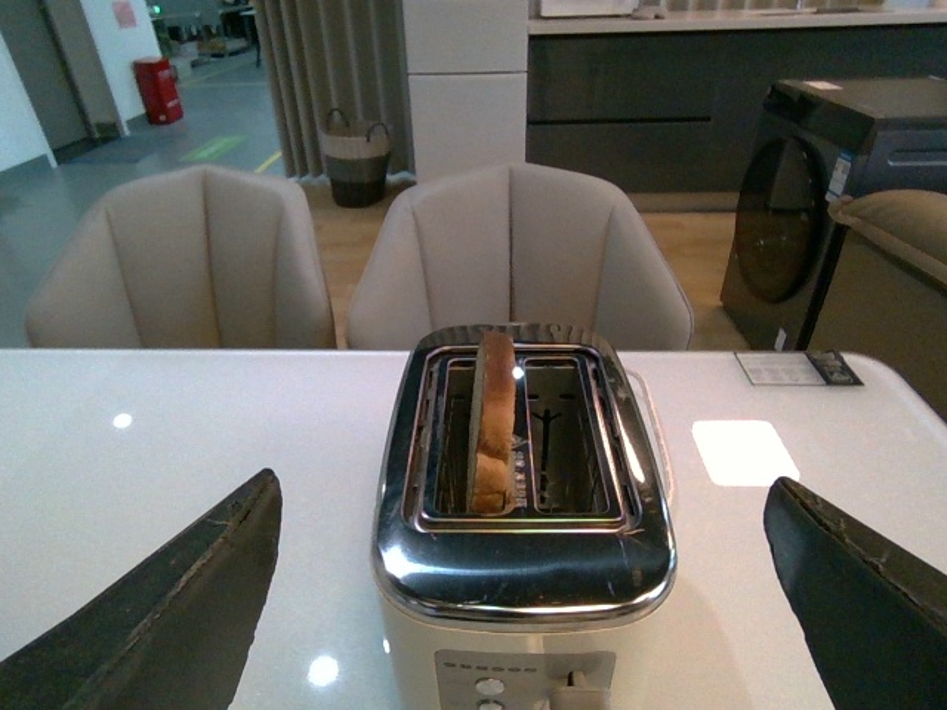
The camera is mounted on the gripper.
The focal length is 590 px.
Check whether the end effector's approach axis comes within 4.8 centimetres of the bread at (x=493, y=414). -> No.
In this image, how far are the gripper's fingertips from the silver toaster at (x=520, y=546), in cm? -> About 19.4 centimetres straight-line.
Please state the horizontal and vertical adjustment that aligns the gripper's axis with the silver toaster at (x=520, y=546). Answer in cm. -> Move 1.4 centimetres to the right and 14.8 centimetres down.
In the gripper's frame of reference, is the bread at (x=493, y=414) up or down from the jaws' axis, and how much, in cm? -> For the arm to point straight at the bread at (x=493, y=414), its up/down shift in gripper coordinates is 11.5 centimetres down.
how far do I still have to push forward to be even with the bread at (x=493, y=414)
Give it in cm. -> Approx. 18.5 centimetres.
